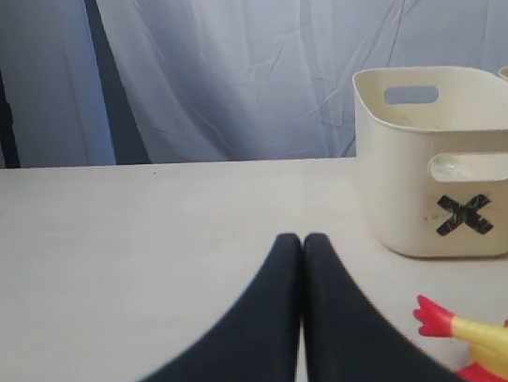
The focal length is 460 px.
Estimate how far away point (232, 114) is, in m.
0.881
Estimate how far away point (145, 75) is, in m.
0.904
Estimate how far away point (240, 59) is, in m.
0.824
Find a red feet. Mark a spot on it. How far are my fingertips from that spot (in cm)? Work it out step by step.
Where the fingertips would meet: pixel (305, 265), depth ~ 12.0 cm
Red feet: pixel (436, 318), depth ~ 32.3 cm
Ahead = object depth - fingertip depth = 32.3 - 12.0 = 20.3 cm
Right of the fingertips ~ 9.4 cm
Down from the fingertips ~ 9.0 cm
Straight-line distance = sqrt(ahead**2 + right**2 + down**2) = sqrt(20.3**2 + 9.4**2 + 9.0**2) = 24.1 cm
